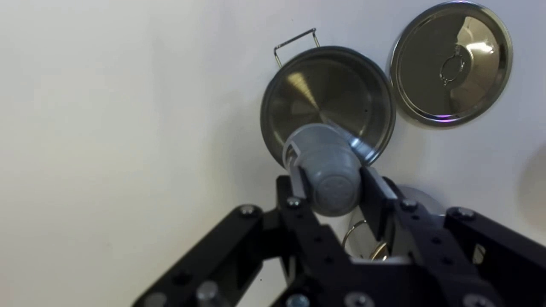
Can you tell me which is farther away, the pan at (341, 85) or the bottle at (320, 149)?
the pan
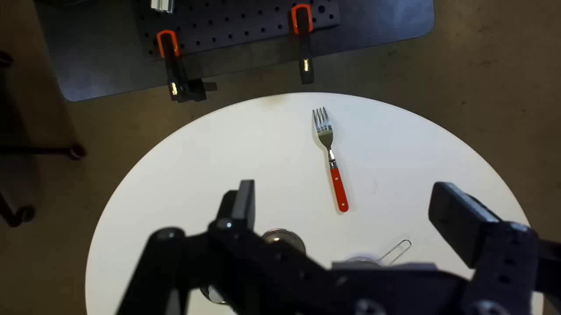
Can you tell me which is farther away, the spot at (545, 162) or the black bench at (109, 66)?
the spot at (545, 162)
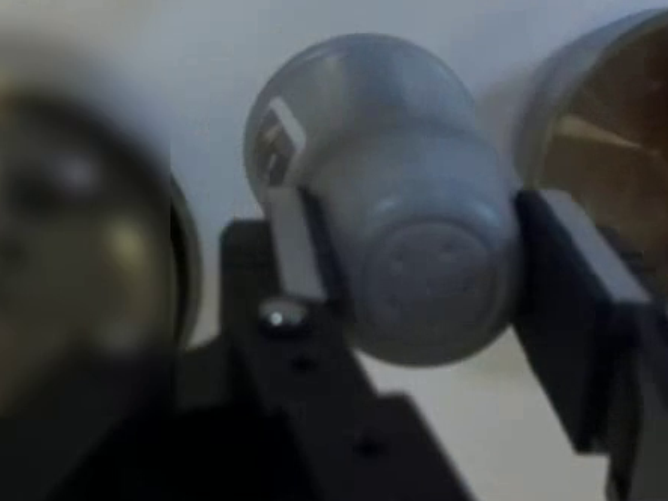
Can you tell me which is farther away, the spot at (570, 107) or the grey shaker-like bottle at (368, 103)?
the spot at (570, 107)
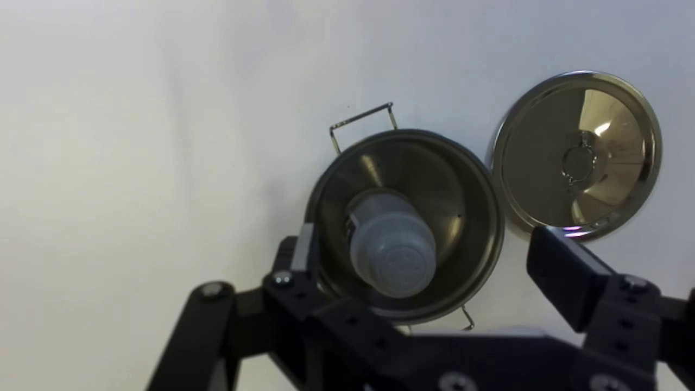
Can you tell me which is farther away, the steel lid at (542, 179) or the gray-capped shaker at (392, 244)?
the steel lid
